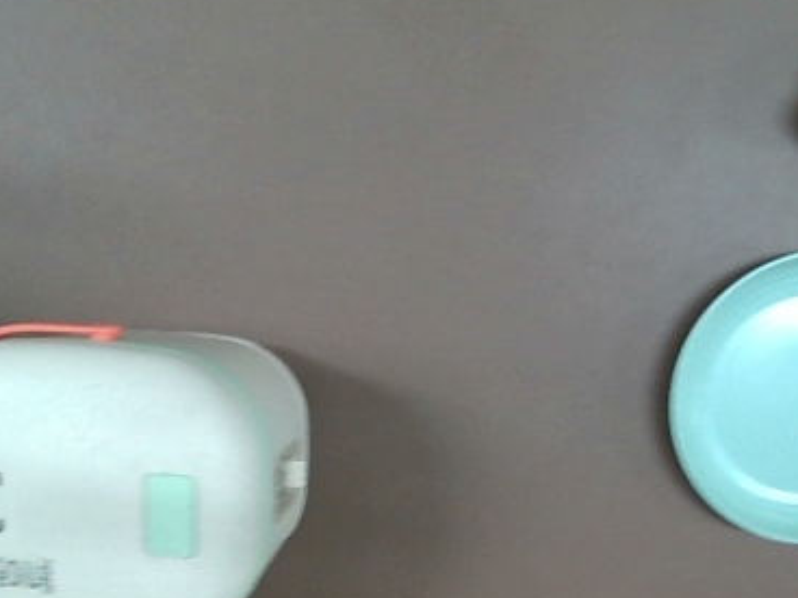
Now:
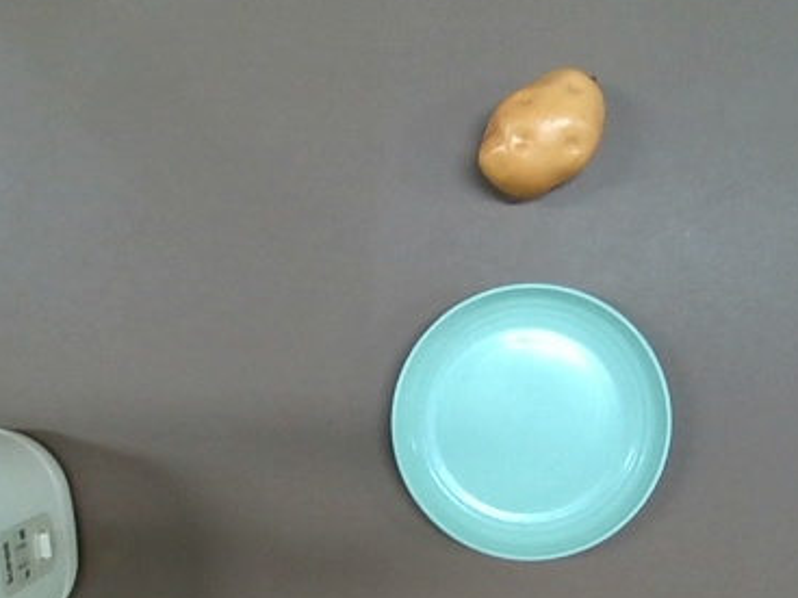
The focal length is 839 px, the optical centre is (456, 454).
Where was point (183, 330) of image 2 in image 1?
[451, 255]
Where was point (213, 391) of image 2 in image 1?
[474, 325]
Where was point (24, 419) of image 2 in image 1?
[264, 334]
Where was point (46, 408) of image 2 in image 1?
[288, 323]
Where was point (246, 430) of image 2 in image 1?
[503, 370]
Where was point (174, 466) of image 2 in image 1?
[419, 401]
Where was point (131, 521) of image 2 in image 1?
[363, 454]
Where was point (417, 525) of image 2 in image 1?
[670, 492]
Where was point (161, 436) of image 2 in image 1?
[410, 367]
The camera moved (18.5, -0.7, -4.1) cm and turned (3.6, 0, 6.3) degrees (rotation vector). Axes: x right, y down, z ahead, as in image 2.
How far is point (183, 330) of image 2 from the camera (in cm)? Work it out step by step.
In image 1: (451, 255)
Lens distortion: small
Corrected for the turn = (451, 255) rotated by (-3.6, 0, -6.3) degrees = (432, 312)
Disparity in x = 432 − 183 = 249 px
Pixels from centre = 432 − 456 = -24 px
Depth = (focal length × move right − pixels from centre × move ahead) ÷ disparity = (839 × 18.5 − (-24) × (-4.1)) ÷ 249 = (15521.5 − 98.4) ÷ 249 = 15423.1 ÷ 249 = 61.9 cm
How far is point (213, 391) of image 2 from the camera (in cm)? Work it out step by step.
In image 1: (474, 325)
Lens distortion: small
Corrected for the turn = (474, 325) rotated by (-3.6, 0, -6.3) degrees = (463, 377)
Disparity in x = 463 − 213 = 250 px
Pixels from centre = 463 − 456 = 7 px
Depth = (focal length × move right − pixels from centre × move ahead) ÷ disparity = (839 × 18.5 − 7 × (-4.1)) ÷ 250 = (15521.5 − (-28.7)) ÷ 250 = 15550.2 ÷ 250 = 62.2 cm
